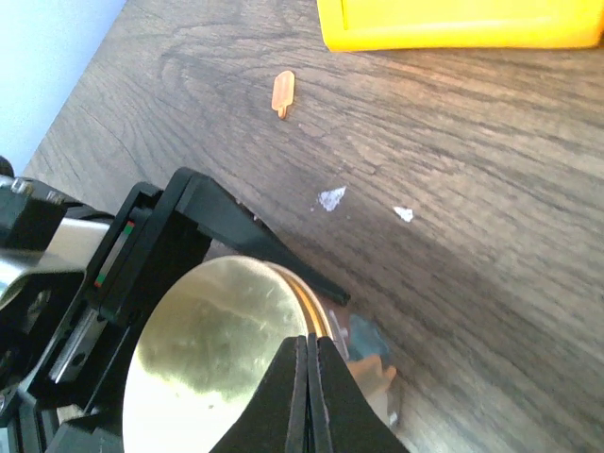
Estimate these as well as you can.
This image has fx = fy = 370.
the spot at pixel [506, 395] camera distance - 126 millimetres.
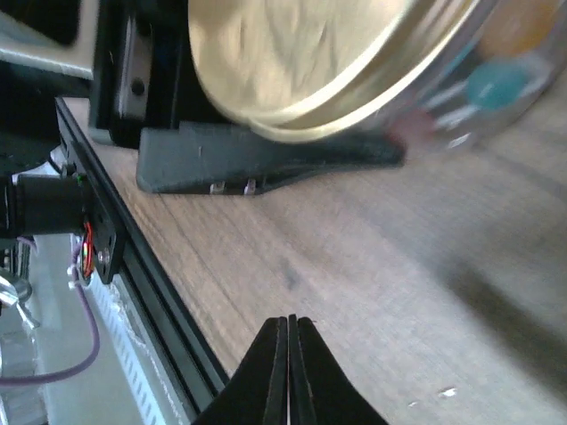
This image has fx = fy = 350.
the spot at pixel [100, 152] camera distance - 375 millimetres.
